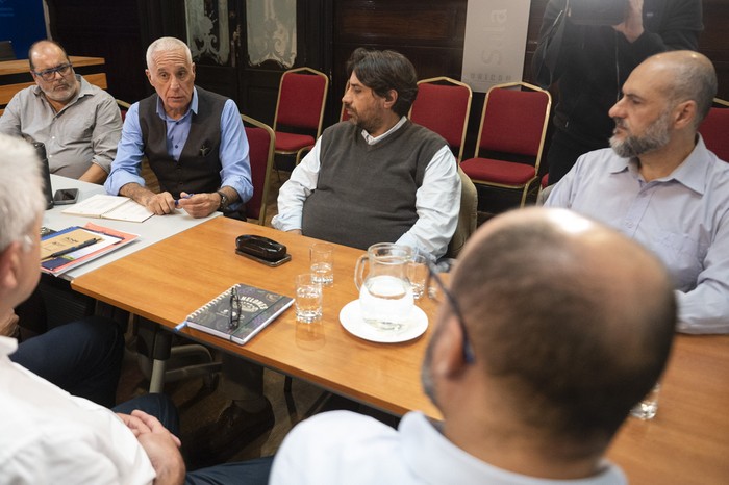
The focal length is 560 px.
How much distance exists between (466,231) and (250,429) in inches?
44.6

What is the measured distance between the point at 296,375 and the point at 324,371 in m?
0.07

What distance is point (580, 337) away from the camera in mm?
499

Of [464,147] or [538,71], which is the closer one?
[538,71]

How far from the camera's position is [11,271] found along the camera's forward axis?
0.89 m

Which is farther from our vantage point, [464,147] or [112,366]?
[464,147]

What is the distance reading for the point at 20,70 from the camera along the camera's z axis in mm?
4398

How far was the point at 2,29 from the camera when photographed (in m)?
6.85

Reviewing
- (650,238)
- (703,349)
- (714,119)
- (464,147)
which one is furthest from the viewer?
(464,147)

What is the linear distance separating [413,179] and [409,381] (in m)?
1.15

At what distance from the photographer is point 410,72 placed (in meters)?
2.28

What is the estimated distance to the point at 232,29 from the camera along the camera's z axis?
18.4 feet

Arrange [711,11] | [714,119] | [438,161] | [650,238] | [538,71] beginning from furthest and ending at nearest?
[711,11], [714,119], [538,71], [438,161], [650,238]

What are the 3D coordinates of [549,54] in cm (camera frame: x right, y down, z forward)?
(84, -85, 253)

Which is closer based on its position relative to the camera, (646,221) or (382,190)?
(646,221)

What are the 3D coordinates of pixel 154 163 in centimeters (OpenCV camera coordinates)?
(-103, -39, 274)

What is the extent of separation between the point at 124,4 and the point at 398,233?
615cm

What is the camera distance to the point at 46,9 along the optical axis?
7.17m

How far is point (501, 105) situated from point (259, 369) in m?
2.98

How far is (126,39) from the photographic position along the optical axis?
270 inches

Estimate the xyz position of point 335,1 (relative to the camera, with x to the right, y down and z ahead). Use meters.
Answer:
(-0.26, -2.22, 5.13)

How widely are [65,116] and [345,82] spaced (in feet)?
9.02

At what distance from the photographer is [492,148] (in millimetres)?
4250
